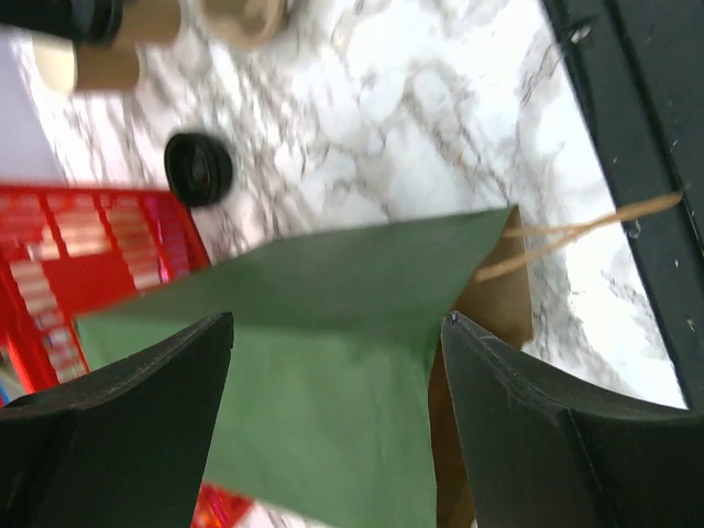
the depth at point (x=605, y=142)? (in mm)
295mm

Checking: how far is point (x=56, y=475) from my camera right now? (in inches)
2.5in

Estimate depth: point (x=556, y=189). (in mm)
316mm

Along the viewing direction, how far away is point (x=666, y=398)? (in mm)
310mm

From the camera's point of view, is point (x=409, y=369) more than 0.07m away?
yep

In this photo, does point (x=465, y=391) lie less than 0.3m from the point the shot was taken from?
yep

